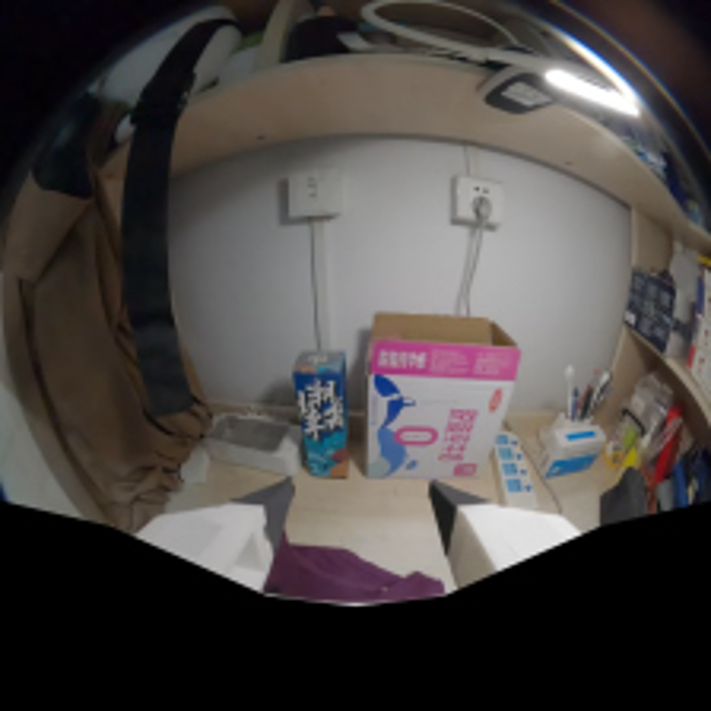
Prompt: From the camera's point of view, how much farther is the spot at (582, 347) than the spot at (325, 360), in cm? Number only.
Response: 9.7

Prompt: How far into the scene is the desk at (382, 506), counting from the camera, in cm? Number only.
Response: 43.0

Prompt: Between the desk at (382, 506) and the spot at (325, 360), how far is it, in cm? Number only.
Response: 27.0

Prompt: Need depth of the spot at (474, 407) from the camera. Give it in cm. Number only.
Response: 38.9

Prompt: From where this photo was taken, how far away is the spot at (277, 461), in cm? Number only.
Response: 47.4

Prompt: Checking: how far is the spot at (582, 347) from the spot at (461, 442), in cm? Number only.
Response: 43.1

